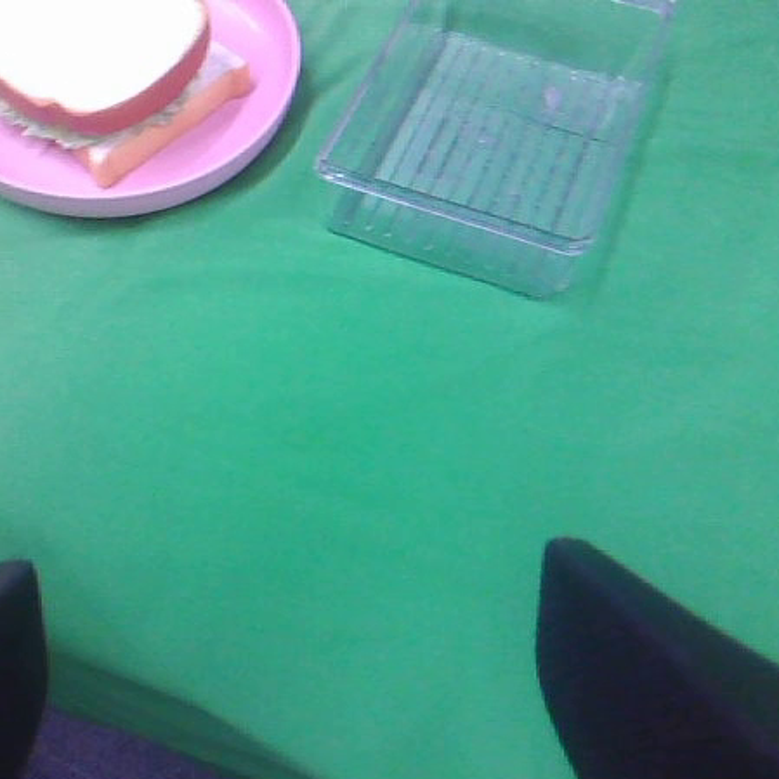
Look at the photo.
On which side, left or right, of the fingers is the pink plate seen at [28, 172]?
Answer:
Left
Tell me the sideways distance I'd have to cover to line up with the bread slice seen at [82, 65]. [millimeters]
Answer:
Left by 89 millimeters
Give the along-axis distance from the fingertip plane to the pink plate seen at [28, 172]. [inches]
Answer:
Roughly 14.3 inches
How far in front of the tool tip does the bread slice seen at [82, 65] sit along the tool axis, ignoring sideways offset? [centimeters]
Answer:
Roughly 35.9 centimeters
